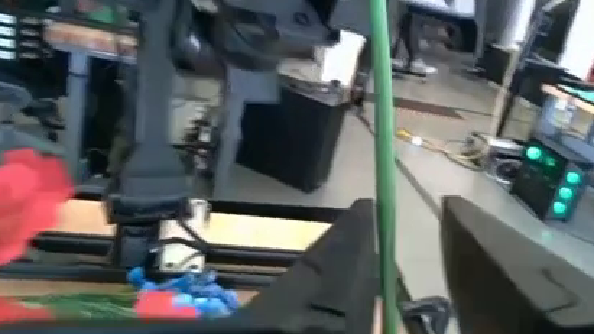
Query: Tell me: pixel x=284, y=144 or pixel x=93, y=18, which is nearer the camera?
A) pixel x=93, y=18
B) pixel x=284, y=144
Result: A
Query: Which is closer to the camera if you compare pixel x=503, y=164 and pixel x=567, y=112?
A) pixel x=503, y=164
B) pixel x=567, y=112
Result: B
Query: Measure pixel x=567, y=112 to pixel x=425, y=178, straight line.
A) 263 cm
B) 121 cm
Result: B
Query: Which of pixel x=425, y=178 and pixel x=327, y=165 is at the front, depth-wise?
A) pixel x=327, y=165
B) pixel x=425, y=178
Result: A
